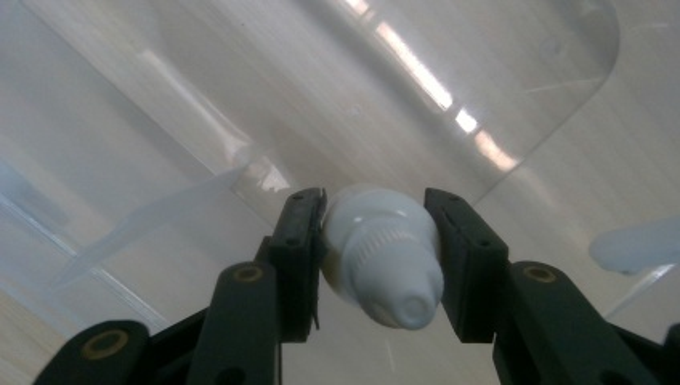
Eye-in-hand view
Query: Can the hand, opened 5 cm, get around the small white bottle located at <380, 268>?
Result: Yep
Query: What is the depth value of the small white bottle located at <380, 268>? (Unit: centimeters)
Result: 7.1 cm
